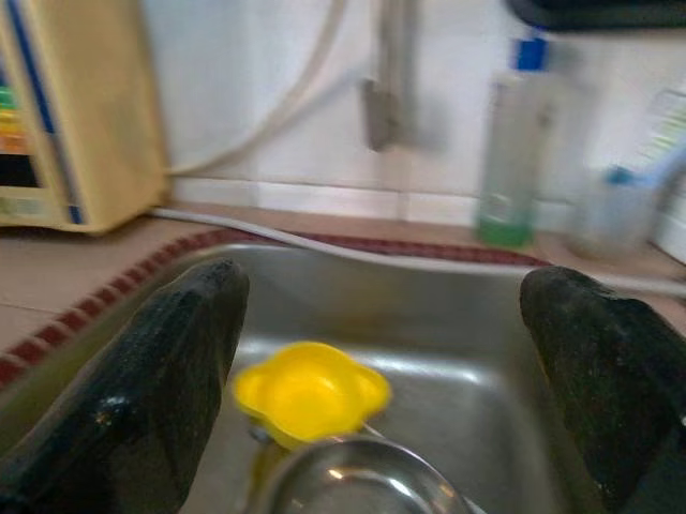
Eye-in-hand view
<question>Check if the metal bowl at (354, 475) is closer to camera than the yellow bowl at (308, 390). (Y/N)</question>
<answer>Y</answer>
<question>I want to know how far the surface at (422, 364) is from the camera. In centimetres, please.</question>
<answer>Approx. 48.2cm</answer>
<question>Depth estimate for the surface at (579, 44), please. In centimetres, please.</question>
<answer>Approx. 41.8cm</answer>
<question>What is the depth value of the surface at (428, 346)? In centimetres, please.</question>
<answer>Approx. 47.8cm</answer>
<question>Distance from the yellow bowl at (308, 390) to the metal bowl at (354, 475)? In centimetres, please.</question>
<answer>Approx. 11.3cm</answer>
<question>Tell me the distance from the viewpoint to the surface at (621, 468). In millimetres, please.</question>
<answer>Approx. 67mm</answer>
